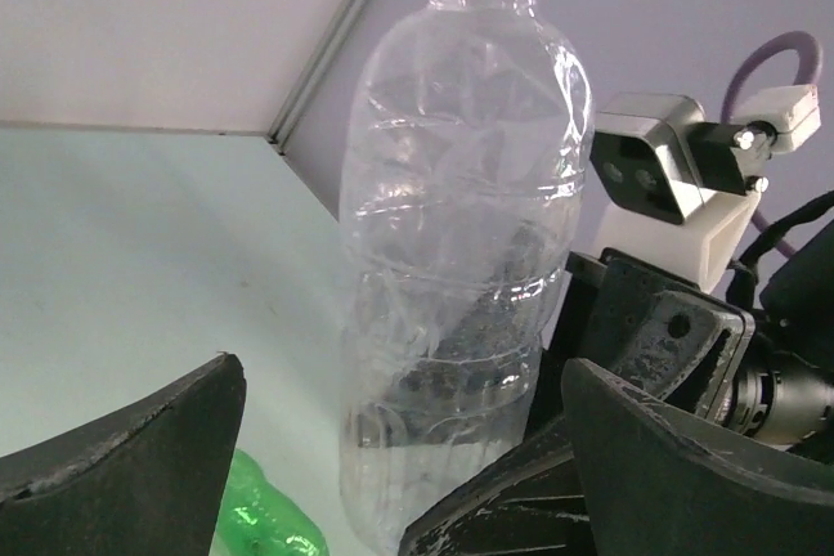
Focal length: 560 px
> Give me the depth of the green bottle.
0.425 meters.
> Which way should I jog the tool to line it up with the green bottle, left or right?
Left.
